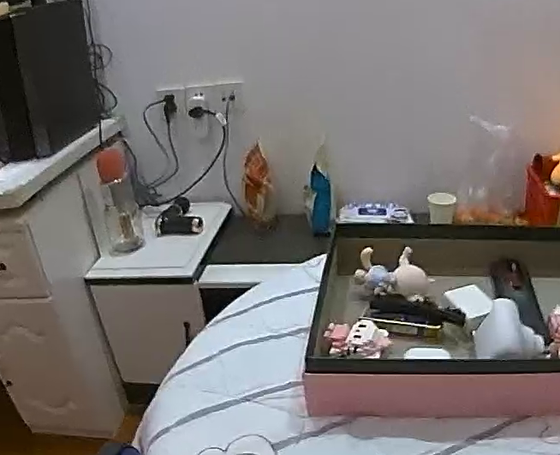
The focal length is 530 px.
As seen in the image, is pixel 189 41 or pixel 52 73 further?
pixel 189 41

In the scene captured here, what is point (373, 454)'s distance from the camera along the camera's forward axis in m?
0.360

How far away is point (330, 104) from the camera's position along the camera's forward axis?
1369mm

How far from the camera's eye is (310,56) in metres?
1.328

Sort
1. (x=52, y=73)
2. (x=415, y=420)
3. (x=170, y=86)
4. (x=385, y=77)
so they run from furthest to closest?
(x=170, y=86) > (x=385, y=77) > (x=52, y=73) > (x=415, y=420)

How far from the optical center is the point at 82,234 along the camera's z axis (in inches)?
49.37

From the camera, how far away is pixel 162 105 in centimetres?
143.4

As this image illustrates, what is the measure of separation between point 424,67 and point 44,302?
1.082 metres

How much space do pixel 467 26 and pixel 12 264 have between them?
48.09 inches

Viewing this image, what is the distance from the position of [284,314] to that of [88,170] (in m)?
0.911

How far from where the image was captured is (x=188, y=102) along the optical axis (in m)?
1.416

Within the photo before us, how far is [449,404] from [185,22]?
1.247 meters

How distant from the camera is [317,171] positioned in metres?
1.294

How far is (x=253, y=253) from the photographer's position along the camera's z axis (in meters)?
1.315

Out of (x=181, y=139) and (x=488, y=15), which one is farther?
(x=181, y=139)

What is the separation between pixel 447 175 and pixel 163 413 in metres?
1.152

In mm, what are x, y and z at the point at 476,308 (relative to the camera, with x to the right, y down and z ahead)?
(184, 75, 468)

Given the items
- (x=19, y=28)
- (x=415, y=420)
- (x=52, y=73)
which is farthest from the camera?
(x=52, y=73)

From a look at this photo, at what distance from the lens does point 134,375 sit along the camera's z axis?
138.9 centimetres

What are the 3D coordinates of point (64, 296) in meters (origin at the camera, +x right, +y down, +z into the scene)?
(-0.511, 0.147, 1.166)

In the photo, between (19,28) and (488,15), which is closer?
(19,28)

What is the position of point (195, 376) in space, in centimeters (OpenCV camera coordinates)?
(-7.9, 13.3, 46.4)

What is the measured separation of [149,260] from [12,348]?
428 mm
